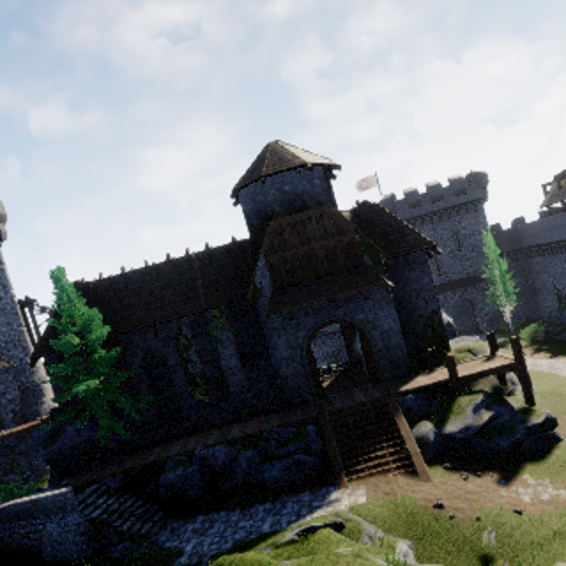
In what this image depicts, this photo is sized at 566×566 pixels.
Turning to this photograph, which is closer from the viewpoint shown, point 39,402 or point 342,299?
point 342,299

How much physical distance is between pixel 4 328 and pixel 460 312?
2006 inches

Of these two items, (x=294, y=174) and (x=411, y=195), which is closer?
(x=294, y=174)

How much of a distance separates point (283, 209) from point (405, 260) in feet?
23.0

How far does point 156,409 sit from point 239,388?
4636mm

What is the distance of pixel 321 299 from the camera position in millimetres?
26425

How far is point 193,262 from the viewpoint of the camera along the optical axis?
104 feet

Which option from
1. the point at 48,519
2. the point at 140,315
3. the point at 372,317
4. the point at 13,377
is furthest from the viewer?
the point at 13,377

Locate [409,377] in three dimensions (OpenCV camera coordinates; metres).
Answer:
(6.15, 4.69, 26.97)

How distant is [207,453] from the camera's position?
23039mm

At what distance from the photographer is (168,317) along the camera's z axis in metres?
29.9

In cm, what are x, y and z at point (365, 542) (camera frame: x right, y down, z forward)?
(241, 762, 1583)

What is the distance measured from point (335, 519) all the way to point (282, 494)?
5.05m

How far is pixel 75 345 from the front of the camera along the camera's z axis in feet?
89.1

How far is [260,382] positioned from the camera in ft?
98.1

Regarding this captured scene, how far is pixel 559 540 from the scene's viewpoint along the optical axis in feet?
53.3

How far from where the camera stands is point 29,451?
4208cm

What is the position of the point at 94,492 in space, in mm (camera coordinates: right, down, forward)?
(-7772, 8738, 22859)

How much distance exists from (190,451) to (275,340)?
6.59m

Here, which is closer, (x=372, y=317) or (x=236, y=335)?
(x=372, y=317)

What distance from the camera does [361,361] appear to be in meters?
37.2

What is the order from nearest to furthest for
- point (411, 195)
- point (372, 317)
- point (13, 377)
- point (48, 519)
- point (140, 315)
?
point (48, 519), point (372, 317), point (140, 315), point (13, 377), point (411, 195)

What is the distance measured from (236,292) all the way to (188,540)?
44.7 feet
